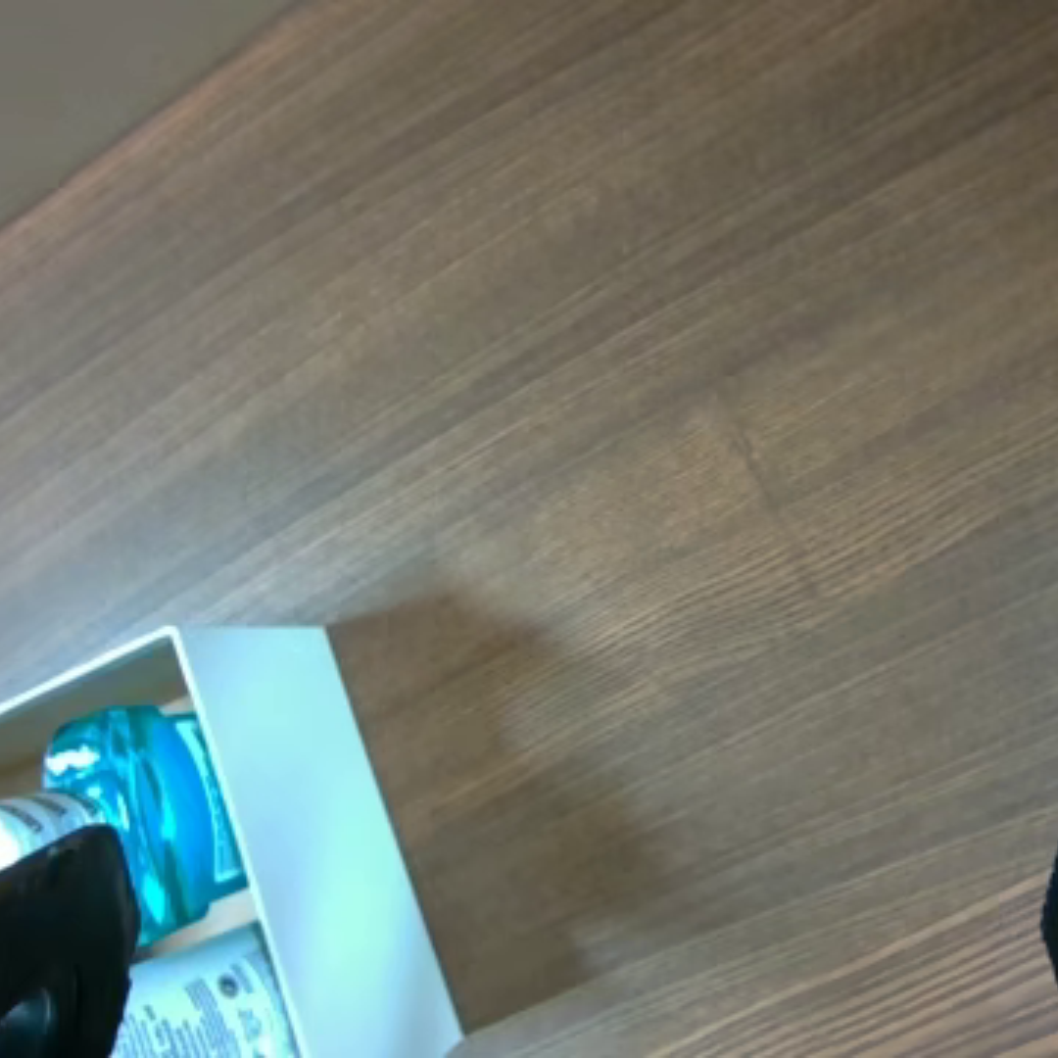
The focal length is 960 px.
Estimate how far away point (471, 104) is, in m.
0.444
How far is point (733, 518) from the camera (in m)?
0.393
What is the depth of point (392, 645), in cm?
42.3
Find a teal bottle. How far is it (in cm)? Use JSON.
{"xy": [124, 759], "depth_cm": 30.3}
